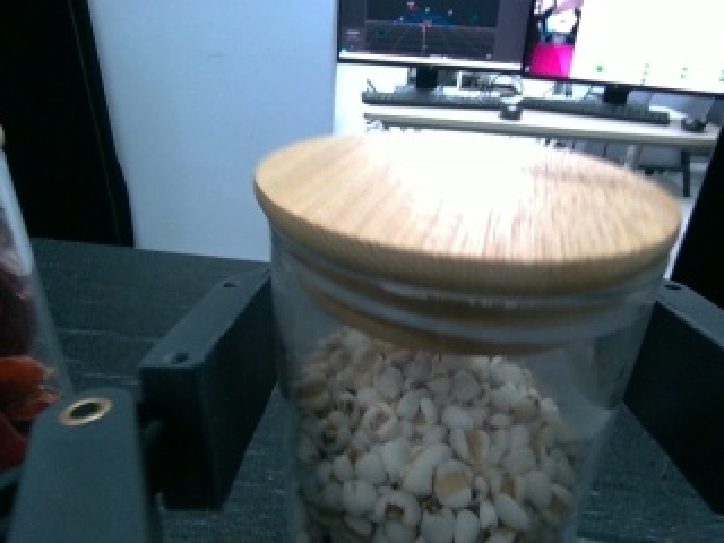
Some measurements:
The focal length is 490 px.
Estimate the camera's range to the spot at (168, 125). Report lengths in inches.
68 in
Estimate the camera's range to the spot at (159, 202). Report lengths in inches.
72 in
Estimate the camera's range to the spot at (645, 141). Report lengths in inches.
50 in
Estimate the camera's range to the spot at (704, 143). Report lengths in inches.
47 in
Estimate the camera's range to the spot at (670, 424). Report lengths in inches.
3 in
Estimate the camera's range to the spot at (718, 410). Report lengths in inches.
3 in
